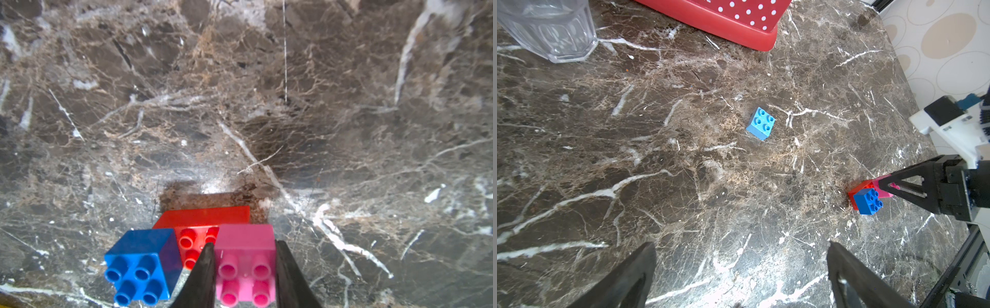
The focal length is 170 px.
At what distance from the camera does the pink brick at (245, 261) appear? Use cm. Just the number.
8.6
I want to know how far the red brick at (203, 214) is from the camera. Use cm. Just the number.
12.0
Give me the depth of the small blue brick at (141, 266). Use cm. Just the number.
9.0
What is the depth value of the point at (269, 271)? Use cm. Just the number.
8.3
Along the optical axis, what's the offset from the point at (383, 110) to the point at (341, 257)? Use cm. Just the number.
3.0
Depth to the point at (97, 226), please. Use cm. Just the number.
13.7
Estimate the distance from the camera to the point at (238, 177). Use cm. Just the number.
12.0
